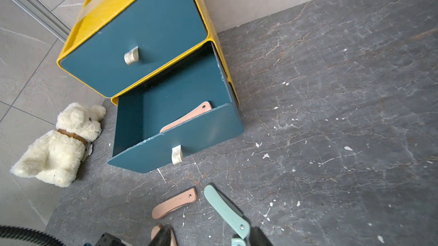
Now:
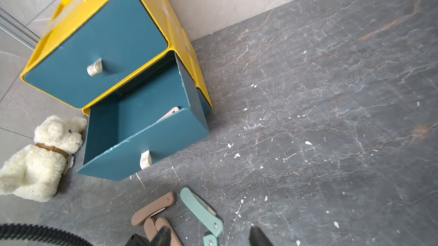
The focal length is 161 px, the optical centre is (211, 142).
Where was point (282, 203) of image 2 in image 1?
[316, 210]
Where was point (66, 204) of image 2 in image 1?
[85, 191]
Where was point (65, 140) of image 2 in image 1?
[85, 128]
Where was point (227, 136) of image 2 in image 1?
[255, 135]
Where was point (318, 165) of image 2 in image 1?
[360, 173]
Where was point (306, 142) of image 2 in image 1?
[346, 147]
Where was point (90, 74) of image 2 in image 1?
[127, 62]
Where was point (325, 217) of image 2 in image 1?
[367, 229]
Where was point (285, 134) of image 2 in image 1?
[321, 137]
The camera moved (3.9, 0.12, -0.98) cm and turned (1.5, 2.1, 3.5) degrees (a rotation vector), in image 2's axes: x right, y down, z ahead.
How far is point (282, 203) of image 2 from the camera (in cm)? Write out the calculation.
Same point in image 1: (316, 210)
Lens distortion: small
Corrected for the turn = (316, 210) rotated by (-1.5, -2.1, -3.5) degrees = (313, 207)
Parallax in x = 313 - 282 = 31 px
Pixels from centre = 313 - 211 = 102 px
Depth = (focal length * move right - pixels from centre * move ahead) / parallax = (161 * 3.9 - 102 * (-0.98)) / 31 = (627.9 - (-99.96)) / 31 = 727.86 / 31 = 23.5 cm
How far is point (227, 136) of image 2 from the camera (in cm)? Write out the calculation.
Same point in image 1: (255, 135)
Lens distortion: small
Corrected for the turn = (255, 135) rotated by (-1.5, -2.1, -3.5) degrees = (248, 137)
Parallax in x = 248 - 227 = 21 px
Pixels from centre = 248 - 211 = 37 px
Depth = (focal length * move right - pixels from centre * move ahead) / parallax = (161 * 3.9 - 37 * (-0.98)) / 21 = (627.9 - (-36.26)) / 21 = 664.16 / 21 = 31.6 cm
